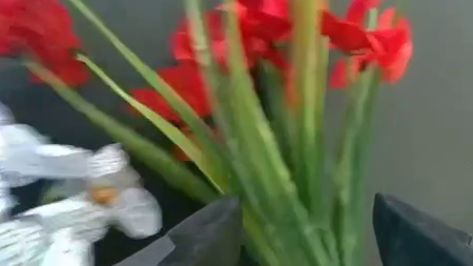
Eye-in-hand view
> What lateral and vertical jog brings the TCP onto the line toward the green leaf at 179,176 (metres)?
Left 0.044 m, then up 0.009 m.
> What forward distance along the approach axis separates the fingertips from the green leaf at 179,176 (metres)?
0.006 m.
